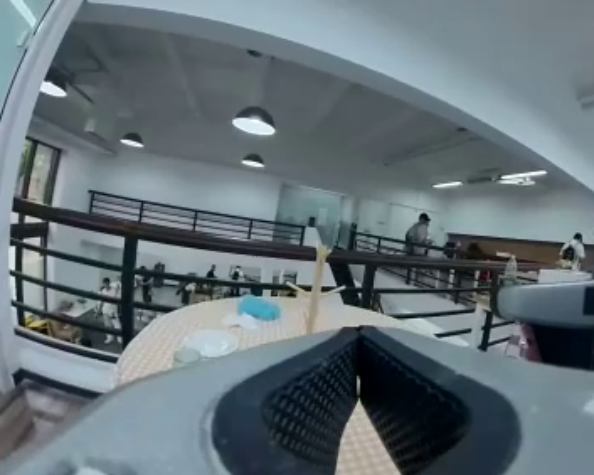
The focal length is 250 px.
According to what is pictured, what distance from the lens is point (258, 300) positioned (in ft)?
3.37

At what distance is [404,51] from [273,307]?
1844 mm

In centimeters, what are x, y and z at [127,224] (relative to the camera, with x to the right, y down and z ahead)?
(-89.9, -4.5, 128.8)

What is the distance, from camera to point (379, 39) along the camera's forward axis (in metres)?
1.37

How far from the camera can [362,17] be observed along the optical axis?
1.34m

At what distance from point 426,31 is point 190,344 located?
2.45m

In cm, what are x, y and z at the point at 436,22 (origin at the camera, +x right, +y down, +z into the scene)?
(109.5, -182.2, 147.0)

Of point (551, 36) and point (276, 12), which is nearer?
point (276, 12)

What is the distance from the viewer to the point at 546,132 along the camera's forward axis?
180.2 centimetres

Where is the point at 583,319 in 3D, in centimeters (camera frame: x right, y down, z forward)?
(17.1, 6.1, 9.5)

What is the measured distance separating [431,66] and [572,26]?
7.027 feet

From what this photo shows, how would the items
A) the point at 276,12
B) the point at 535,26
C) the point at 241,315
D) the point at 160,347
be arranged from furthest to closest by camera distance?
the point at 535,26 → the point at 276,12 → the point at 241,315 → the point at 160,347

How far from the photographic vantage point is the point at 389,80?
1414 millimetres

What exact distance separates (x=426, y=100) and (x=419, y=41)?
50.4cm

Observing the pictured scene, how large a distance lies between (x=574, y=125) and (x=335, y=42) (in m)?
3.70

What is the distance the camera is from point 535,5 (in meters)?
1.18

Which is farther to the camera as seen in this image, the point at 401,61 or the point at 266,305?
the point at 401,61

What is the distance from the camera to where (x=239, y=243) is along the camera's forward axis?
1.39 meters

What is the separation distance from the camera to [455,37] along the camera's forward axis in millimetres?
1511

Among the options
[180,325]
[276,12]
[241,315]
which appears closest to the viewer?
[180,325]

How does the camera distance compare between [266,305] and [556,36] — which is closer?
[266,305]

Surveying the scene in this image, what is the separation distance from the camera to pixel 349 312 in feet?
3.78

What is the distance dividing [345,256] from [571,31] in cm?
353.4
